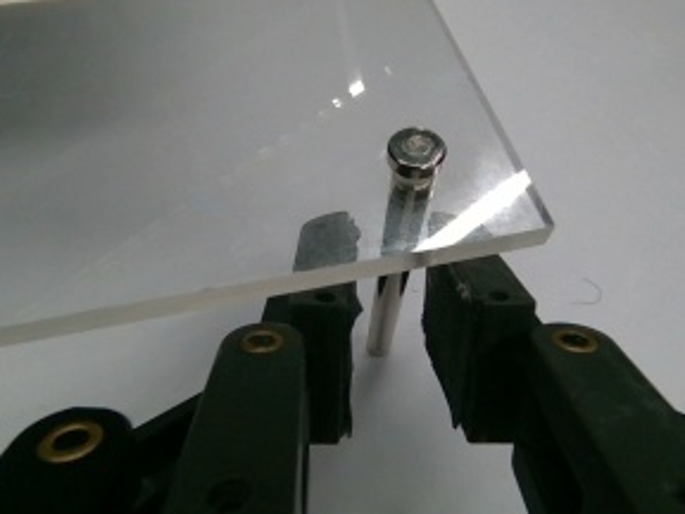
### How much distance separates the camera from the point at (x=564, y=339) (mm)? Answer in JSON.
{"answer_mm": 70}

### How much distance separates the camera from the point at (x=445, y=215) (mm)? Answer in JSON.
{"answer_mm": 63}

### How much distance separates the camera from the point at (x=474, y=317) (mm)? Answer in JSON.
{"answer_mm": 74}

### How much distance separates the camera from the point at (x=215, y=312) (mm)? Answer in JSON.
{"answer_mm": 127}

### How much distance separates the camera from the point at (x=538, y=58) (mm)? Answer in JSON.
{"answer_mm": 223}

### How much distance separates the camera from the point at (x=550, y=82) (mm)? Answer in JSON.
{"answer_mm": 214}

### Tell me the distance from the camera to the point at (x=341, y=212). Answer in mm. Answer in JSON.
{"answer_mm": 68}

